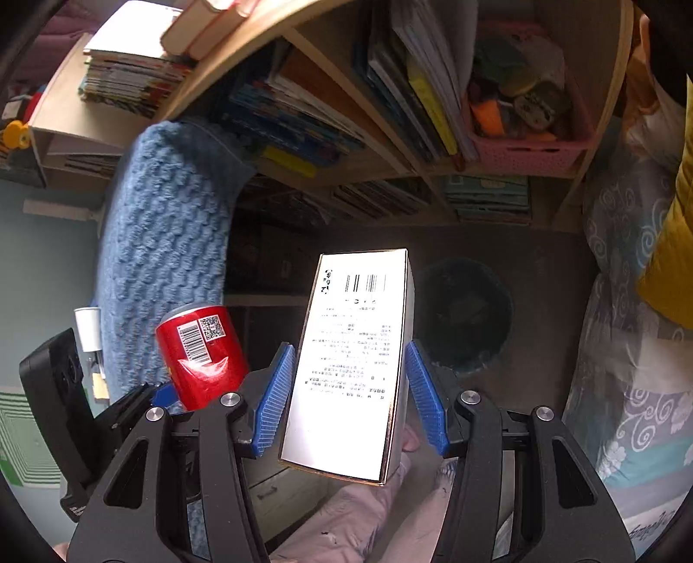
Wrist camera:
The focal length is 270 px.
Given the white carton box at (353, 360) and the point at (198, 207), return the one closer to the camera. Tell me briefly.
The white carton box at (353, 360) is nearer.
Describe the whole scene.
A two-fingered gripper with blue pads is holding a white printed box in a cluttered room. Behind it are wooden shelves filled with books and papers, along with a pink basket of odds and ends. A textured blue cover is on the left, and patterned fabric and something yellow are on the right.
Please identify which of the dark round bin at (466, 312) and the wooden bookshelf at (347, 108) is nearest the camera. Tell me briefly.
The wooden bookshelf is nearer the lens.
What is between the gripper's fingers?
A white box with printed text
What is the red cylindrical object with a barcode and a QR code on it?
It looks like a can
Find how much deeper the point at (531, 355) is than the spot at (165, 260) in this image. A rough figure will do. Tell me briefly.
by 0.30 metres
